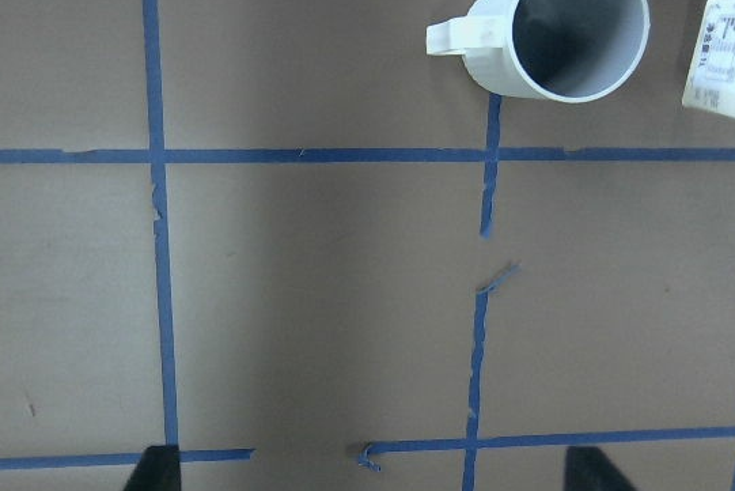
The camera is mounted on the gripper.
How far is the cup displaced sideways from the gripper fingers? A rough figure will do. right 15 cm
Measure how far the cup sits above or below the gripper's centerline in the wrist view. A rough figure will do. up 17 cm
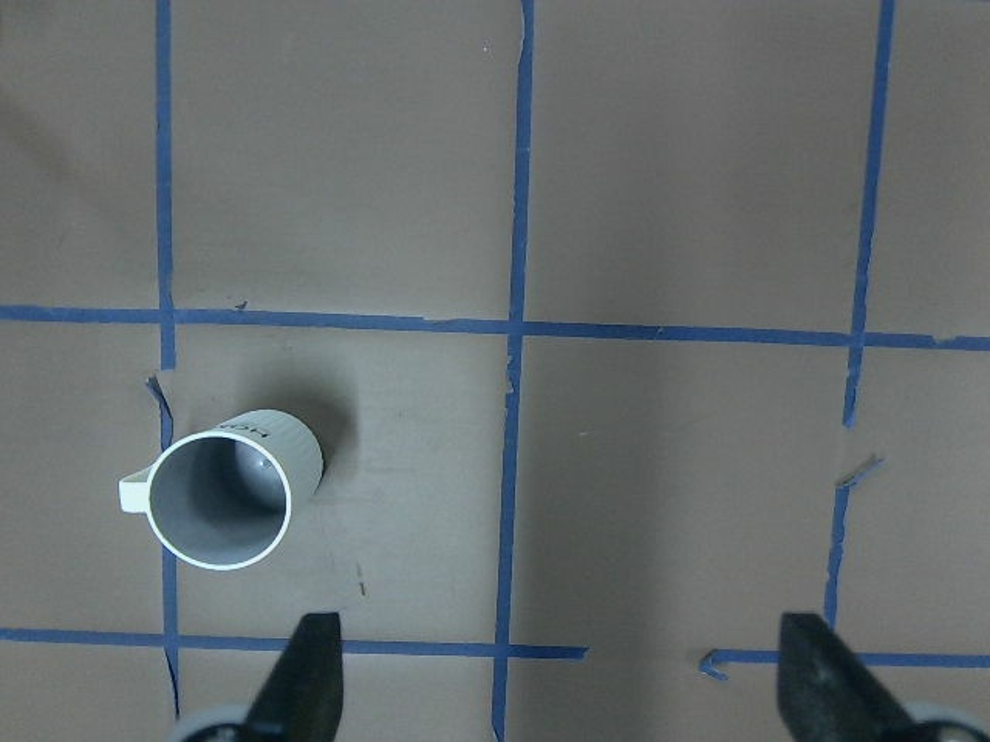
How far is the cup at [218, 493] displaced sideways from the gripper fingers? A rough figure will do. left 21 cm
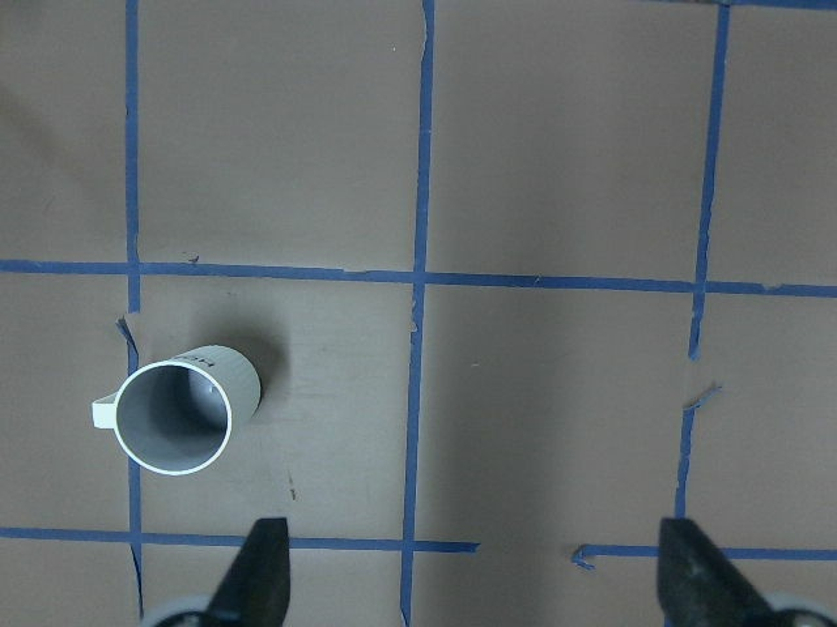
How far is the cup at [175, 412] displaced sideways from the gripper fingers? A rough figure will do. left 22 cm
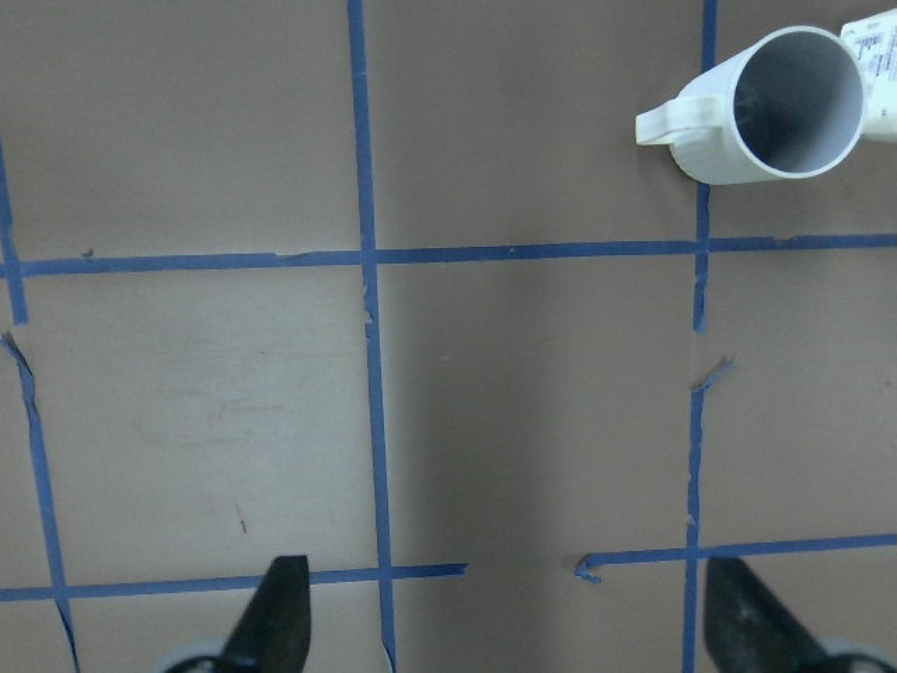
How far is the cup displaced sideways from the gripper fingers? A rough figure will do. right 21 cm
